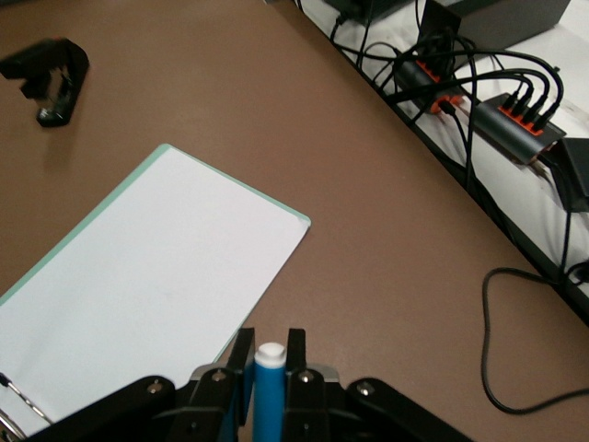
> From where the camera stands, is the spot at pixel (476, 152) or the spot at pixel (430, 263) closer?
A. the spot at pixel (430, 263)
B. the spot at pixel (476, 152)
A
> how far away is the spot at pixel (391, 187) from the camera in this shot
A. 85.7 centimetres
B. 40.9 centimetres
C. 59.2 centimetres
D. 28.2 centimetres
B
> Q: distance between the spot at pixel (476, 152) and the spot at pixel (133, 251)?
A. 82.8 centimetres
B. 41.8 centimetres
C. 21.1 centimetres
B
> is the spot at pixel (117, 35) nearer to camera compared to the spot at pixel (133, 251)
A. Yes
B. No
B
> Is the gap between the camera and the spot at pixel (117, 195) smaller than 20 centimetres?
A. No
B. Yes
A
> Find the distance between the spot at pixel (403, 256) and the camera.
A. 36.5 centimetres
B. 21.4 centimetres
A
> What is the direct line distance between the spot at pixel (117, 35) and the spot at pixel (117, 195)?
A. 32.6 centimetres
B. 54.0 centimetres
A
